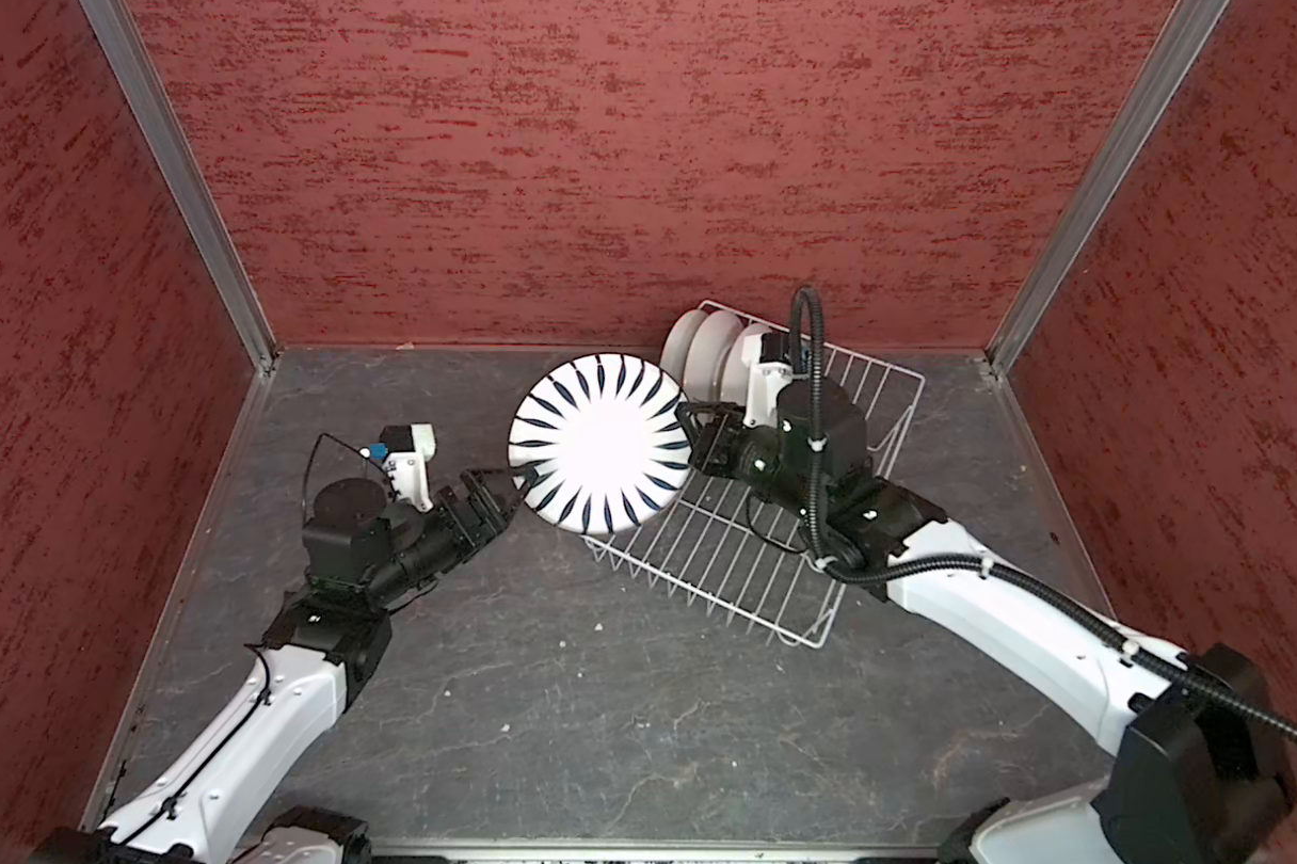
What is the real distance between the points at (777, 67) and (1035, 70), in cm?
31.7
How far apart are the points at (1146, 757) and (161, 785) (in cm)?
56.9
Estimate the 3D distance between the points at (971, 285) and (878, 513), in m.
0.75
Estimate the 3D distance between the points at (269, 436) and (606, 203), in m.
0.60
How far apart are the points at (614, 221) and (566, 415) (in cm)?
37.0
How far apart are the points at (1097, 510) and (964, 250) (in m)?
0.41
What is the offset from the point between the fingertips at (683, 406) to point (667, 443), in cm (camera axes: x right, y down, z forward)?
-1.7, 3.8, 0.0
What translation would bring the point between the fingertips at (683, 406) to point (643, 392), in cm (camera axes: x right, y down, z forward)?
-4.0, -1.7, 2.4
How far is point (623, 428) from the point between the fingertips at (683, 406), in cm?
7.0
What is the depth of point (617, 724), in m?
0.87
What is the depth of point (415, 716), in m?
0.87
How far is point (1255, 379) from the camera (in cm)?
80.3
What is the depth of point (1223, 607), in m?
0.84
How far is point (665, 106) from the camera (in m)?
0.95
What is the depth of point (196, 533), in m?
1.08
